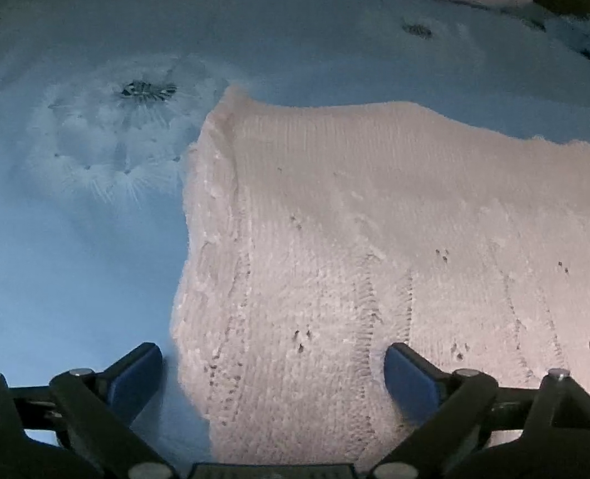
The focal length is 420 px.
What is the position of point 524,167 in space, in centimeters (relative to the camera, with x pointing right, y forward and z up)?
(17.0, 27.0, 5.4)

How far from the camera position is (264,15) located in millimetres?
416

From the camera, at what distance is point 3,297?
16.8cm

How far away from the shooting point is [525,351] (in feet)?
0.543

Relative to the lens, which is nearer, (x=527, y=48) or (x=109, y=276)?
(x=109, y=276)

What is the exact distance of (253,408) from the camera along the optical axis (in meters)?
0.131

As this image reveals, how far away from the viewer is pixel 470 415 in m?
0.079

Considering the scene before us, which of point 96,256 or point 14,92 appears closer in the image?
point 96,256

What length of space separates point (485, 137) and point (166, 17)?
346 millimetres

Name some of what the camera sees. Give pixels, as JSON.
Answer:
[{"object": "small pink knitted garment", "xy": [414, 260]}]

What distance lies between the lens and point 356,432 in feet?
0.416

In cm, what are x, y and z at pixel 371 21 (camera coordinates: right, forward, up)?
(9.6, 45.4, 26.8)

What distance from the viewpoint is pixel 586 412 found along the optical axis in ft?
0.236

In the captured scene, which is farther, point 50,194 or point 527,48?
point 527,48

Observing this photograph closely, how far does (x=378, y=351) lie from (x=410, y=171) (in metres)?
0.130

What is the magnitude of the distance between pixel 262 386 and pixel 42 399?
74mm

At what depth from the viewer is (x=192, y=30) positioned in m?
0.372

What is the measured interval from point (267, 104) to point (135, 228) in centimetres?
13.4
